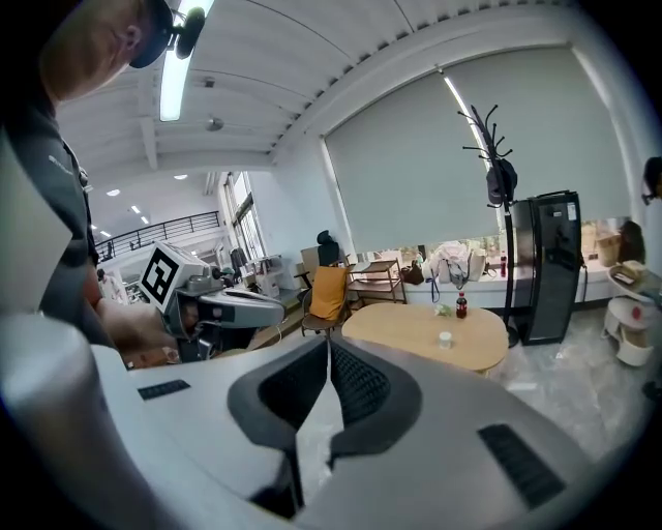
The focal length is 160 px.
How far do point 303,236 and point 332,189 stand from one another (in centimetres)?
92.8

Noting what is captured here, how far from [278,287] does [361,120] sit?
10.306 ft

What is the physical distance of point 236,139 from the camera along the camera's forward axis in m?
1.755

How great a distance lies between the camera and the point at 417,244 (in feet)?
5.380

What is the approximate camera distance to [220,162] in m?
1.856

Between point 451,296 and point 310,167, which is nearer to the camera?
point 451,296

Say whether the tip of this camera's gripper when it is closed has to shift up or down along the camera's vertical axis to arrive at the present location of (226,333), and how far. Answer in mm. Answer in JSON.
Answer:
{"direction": "down", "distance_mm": 51}

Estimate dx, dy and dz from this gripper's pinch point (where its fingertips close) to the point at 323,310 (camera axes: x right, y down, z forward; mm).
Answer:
(-75, 409, 1303)

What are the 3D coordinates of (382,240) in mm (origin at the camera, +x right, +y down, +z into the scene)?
(638, -252, 1927)

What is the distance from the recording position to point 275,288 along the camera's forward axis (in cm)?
284.9

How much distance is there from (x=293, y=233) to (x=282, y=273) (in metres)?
0.821

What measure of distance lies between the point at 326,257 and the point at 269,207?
6.303 feet

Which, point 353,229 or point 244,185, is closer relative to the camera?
point 353,229

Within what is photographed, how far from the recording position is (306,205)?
2330 mm

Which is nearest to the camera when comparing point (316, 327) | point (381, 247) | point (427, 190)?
point (316, 327)

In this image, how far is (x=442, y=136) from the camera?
1084 mm

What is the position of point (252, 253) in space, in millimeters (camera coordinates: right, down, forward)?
(-2758, -254, 5090)

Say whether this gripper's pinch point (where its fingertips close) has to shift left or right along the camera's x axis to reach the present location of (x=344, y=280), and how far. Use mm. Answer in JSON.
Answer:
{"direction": "right", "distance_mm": 123}

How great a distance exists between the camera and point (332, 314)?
1.335 m

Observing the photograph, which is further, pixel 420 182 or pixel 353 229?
pixel 353 229

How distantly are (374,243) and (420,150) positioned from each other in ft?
3.975

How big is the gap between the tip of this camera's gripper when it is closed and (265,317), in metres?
0.104

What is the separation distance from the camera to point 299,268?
2817mm

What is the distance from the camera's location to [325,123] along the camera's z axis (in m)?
1.745

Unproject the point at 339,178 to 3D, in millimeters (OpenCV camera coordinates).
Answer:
(108, -1149, 2043)

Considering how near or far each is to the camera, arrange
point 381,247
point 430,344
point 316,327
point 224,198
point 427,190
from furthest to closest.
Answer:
point 224,198
point 381,247
point 427,190
point 316,327
point 430,344

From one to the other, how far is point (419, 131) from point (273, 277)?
3.072 meters
